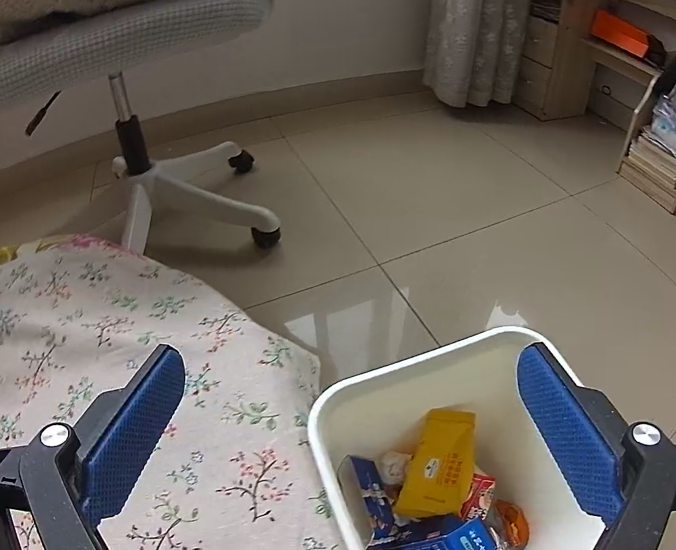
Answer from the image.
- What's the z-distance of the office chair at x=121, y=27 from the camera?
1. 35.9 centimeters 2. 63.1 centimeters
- 1
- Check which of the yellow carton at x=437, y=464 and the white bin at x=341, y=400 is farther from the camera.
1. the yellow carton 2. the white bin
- 1
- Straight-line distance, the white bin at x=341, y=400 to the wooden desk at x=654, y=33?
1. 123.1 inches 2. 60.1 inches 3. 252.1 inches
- 2
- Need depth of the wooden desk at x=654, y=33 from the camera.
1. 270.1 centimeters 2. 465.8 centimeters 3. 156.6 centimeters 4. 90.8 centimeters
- 4
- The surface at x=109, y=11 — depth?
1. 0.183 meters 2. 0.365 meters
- 2
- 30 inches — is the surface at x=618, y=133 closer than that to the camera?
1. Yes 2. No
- 2
